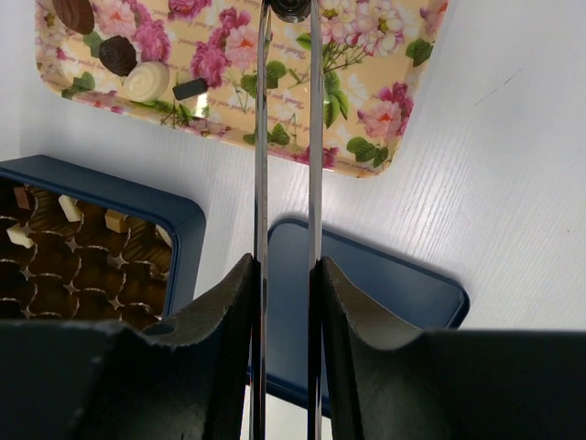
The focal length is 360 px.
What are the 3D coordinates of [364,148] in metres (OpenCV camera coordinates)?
(0.055, -0.055, 0.279)

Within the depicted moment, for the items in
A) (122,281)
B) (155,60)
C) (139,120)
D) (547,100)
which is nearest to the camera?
(547,100)

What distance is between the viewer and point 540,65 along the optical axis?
24.5 cm

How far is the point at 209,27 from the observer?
0.27 m

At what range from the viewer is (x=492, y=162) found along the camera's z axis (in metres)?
0.27

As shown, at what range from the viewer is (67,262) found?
0.33 meters

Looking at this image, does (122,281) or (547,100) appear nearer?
(547,100)

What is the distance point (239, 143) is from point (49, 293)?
243 millimetres

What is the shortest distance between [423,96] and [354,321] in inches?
9.02

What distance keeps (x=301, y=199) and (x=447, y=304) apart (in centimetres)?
15.7

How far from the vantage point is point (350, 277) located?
0.32m

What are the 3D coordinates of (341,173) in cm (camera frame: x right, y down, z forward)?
(3.5, -3.5, 27.3)

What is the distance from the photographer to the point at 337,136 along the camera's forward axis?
0.28 metres

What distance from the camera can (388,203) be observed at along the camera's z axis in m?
0.29

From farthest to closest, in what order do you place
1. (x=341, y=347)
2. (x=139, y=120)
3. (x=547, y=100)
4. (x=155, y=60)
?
(x=139, y=120), (x=155, y=60), (x=547, y=100), (x=341, y=347)

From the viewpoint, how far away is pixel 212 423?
69 millimetres

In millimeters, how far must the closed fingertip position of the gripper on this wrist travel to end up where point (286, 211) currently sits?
161

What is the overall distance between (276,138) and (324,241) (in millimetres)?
95

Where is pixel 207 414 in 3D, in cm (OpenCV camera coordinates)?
(-1.6, 3.5, 6.5)

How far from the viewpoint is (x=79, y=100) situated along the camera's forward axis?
0.942 feet

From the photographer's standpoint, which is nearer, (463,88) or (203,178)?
(463,88)

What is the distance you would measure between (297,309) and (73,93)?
26.7cm

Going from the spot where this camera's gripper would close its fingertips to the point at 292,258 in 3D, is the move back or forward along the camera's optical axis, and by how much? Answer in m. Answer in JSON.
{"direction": "forward", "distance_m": 0.171}

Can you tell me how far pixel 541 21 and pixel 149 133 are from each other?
302mm

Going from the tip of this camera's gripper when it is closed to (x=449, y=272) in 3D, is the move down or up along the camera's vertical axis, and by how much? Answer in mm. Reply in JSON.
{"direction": "down", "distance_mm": 27}

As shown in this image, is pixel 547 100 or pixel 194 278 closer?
pixel 547 100

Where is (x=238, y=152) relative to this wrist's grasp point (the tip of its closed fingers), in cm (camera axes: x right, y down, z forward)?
(-4.4, -7.3, 14.8)
